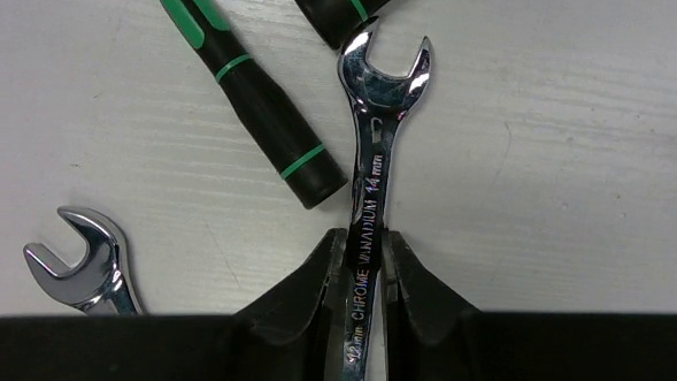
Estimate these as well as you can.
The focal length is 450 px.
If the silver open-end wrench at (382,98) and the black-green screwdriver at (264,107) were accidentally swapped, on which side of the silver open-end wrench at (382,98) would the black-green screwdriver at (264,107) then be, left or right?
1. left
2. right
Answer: 2. right
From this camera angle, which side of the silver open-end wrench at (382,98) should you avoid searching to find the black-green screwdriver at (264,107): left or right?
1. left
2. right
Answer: 2. right
